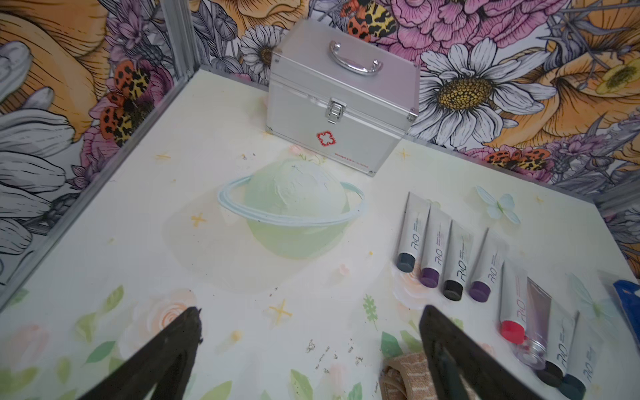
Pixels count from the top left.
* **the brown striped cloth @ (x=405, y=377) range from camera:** 279mm
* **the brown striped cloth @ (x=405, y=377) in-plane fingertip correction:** 112mm to the right, 228mm down
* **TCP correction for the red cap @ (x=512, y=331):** 311mm to the right, 250mm down
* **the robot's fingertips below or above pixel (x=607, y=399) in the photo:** above
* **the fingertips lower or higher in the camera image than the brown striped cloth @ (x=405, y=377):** higher
